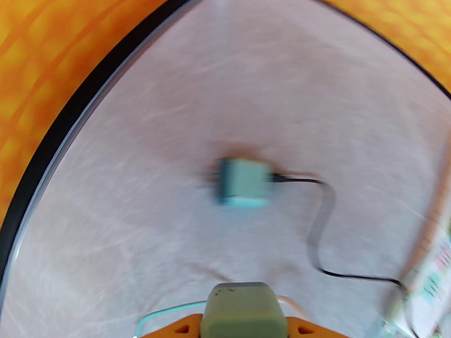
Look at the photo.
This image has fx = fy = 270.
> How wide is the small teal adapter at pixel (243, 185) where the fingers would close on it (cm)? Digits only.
4.7
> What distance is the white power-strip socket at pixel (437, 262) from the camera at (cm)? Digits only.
23.5
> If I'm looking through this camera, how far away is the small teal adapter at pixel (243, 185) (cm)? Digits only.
23.2
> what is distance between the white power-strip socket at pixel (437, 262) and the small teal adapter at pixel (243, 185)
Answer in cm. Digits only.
25.2
